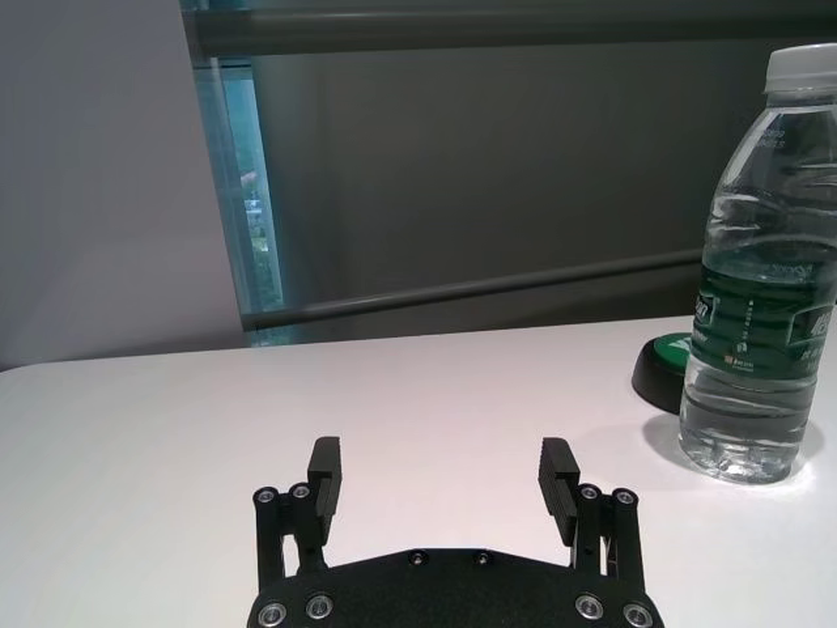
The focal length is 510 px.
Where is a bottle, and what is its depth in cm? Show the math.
Pixel: (768, 284)
Opposite edges: (740, 480), (802, 48)
Apparent size = sqrt((802 - 740)**2 + (480 - 48)**2) = 436 px
True size ~ 22.2 cm
Distance from the camera = focal length * true size / apparent size = 510 * 22.2 / 436 = 26.0 cm
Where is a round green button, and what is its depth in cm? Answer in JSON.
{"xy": [672, 346], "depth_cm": 38.0}
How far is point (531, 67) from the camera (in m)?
0.861
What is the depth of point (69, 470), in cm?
33.9
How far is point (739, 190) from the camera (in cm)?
24.9
